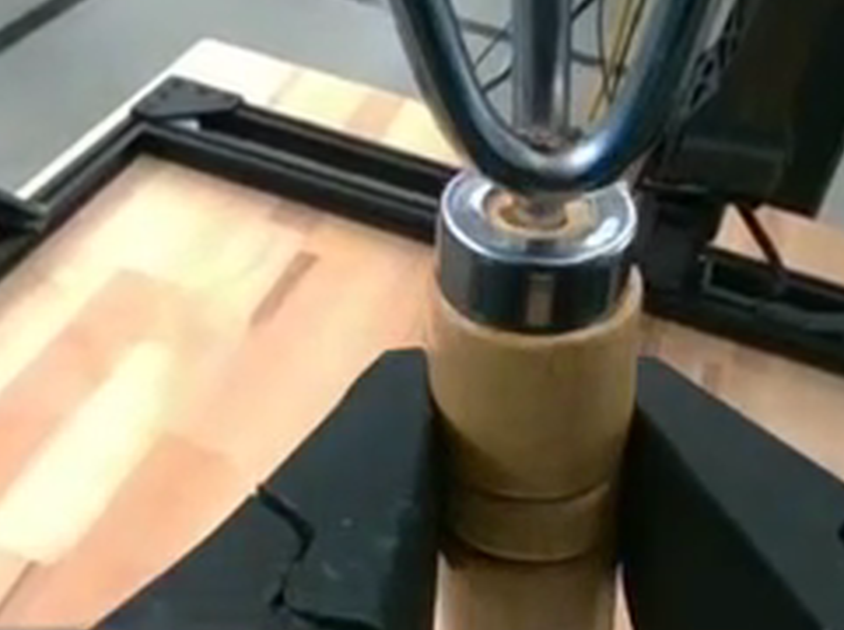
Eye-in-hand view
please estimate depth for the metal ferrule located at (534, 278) ~3.4 inches.
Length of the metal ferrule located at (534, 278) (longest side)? ~0.6 inches.
